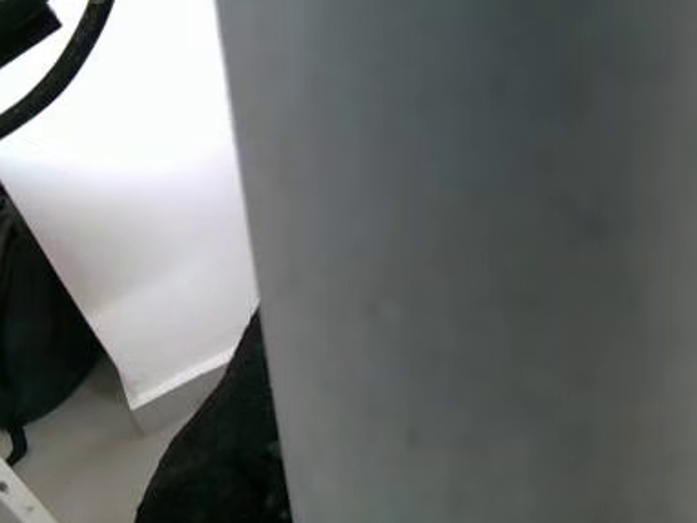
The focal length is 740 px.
Would the spot at 606,516 be more than 30 mm from the camera in this shot? Answer yes or no. Answer: yes
If you measured from the camera, how much farther would the spot at 37,522 be than the spot at 559,500? Tell me briefly. Answer: The gap is 1021 mm.
how far away is the spot at 634,217 from the camera in this shot
Tell me briefly. Answer: Its depth is about 48 mm.
Guess how far the spot at 519,141 is from the lens. Tell me briefly. Answer: The camera is 49 mm from the spot at 519,141.
please estimate depth for the spot at 646,121
Tell me briefly. Answer: Maybe 46 mm.
Depth estimate for the spot at 593,308, please. Tell me briefly. Answer: It's 51 mm away.
